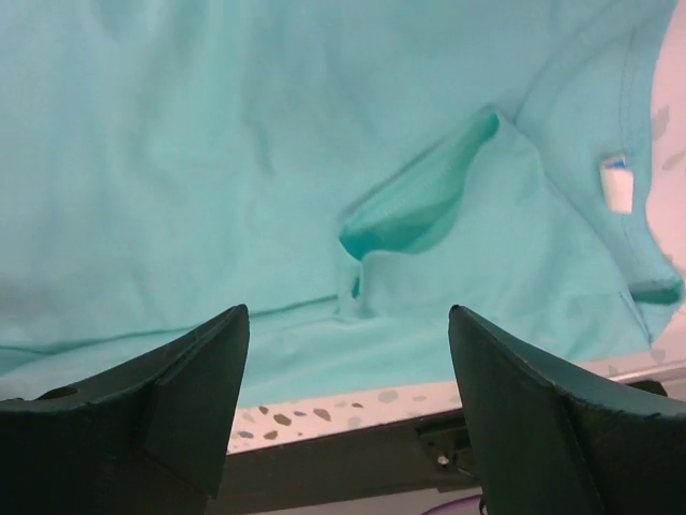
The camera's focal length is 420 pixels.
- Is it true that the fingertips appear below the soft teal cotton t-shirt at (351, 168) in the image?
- yes
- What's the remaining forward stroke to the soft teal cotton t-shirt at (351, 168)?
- 11.6 cm
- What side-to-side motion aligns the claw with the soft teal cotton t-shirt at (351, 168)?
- 0.1 cm right
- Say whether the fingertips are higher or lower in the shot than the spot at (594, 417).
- higher
